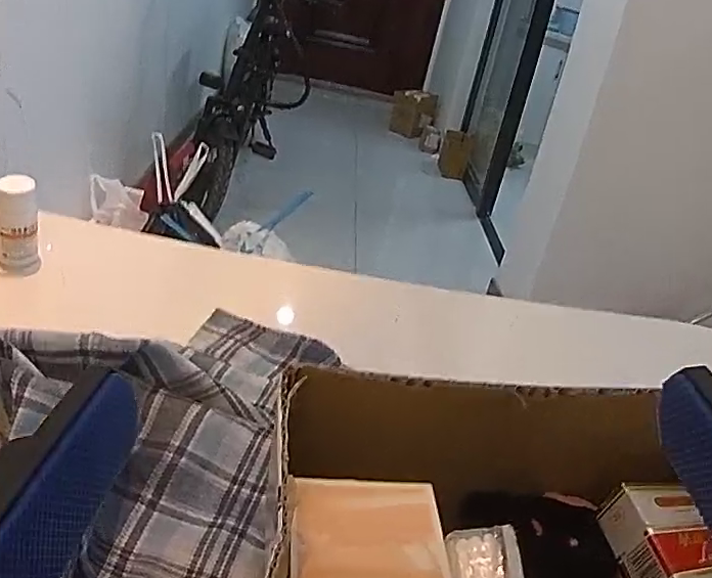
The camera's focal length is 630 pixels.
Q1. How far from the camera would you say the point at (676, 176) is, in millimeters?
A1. 1536 mm

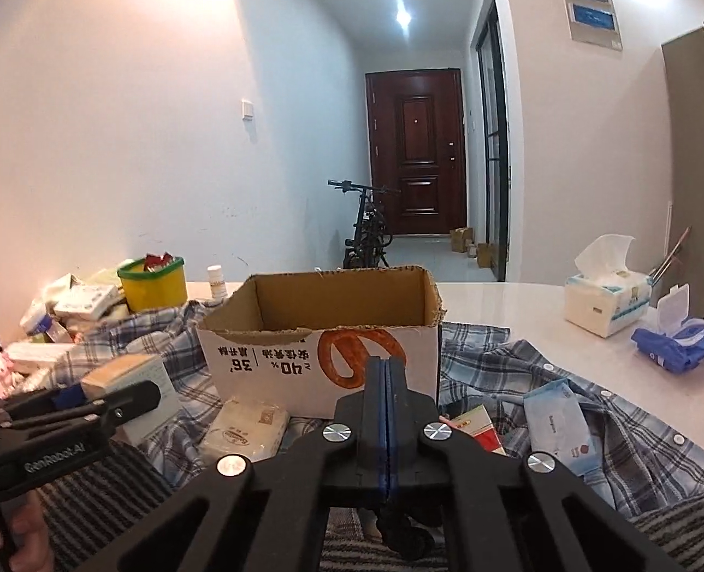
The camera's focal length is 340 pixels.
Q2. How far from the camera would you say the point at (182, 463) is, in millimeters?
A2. 227 mm

